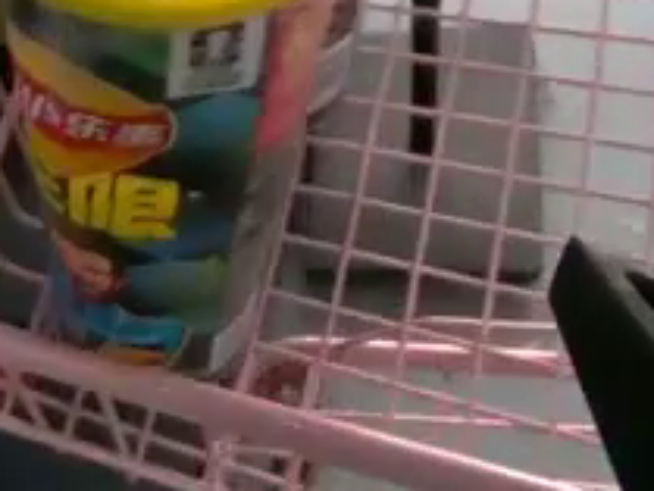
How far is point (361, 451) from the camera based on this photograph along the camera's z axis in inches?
8.32

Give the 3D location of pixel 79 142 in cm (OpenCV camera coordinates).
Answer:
(-5.0, -2.1, 20.5)

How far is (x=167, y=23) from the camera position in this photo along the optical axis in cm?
16.5

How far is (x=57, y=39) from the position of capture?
0.174m

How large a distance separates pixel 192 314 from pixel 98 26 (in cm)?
12.6

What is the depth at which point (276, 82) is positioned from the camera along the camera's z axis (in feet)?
0.639

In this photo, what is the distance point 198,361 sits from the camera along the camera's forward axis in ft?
1.038

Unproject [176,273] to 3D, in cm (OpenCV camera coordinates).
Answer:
(-3.8, 0.7, 25.6)

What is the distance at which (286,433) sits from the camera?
0.700 feet

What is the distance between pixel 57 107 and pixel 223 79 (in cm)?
3.6

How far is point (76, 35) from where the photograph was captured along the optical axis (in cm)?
17.1

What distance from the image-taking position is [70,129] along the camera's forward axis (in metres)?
0.202

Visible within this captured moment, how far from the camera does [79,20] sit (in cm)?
16.7

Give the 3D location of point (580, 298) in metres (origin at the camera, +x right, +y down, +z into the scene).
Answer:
(0.028, 0.006, 0.127)
